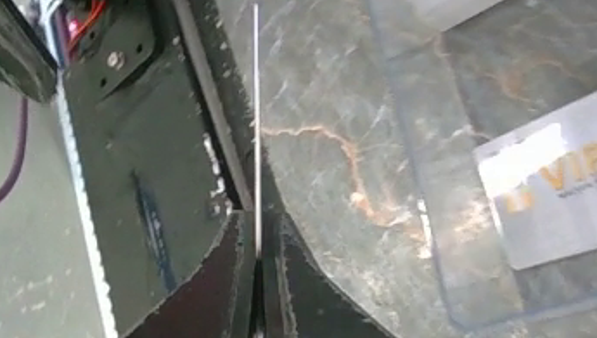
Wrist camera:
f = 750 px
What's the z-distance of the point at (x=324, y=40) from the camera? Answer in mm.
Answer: That's 394 mm.
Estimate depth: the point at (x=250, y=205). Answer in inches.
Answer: 16.3 in, roughly.
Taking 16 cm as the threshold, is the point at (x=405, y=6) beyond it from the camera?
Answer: yes
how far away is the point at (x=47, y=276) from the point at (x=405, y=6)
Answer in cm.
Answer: I get 32.0 cm.
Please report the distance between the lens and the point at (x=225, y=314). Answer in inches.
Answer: It's 3.6 in away.
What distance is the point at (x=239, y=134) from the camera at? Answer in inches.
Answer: The point at (x=239, y=134) sits about 16.8 in away.
